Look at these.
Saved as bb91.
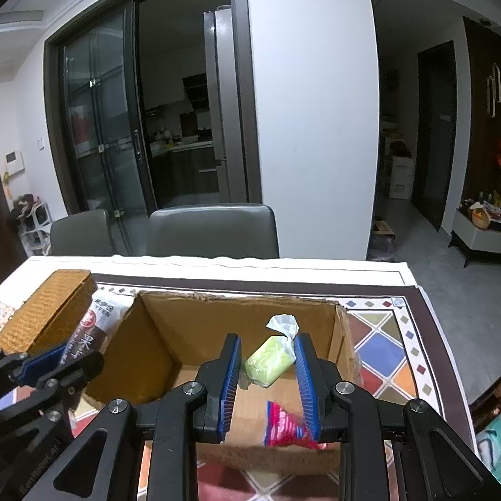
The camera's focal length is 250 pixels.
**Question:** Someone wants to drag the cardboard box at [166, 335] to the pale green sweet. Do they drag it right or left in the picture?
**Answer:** right

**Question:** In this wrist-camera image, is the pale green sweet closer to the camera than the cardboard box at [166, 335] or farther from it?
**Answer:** closer

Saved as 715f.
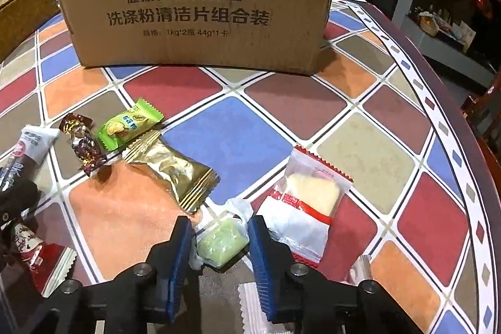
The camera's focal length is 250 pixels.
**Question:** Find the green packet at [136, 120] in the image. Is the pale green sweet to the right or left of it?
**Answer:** right

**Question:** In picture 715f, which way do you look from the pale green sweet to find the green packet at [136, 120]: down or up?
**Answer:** up

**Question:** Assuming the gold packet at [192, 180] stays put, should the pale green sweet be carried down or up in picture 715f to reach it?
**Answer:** up

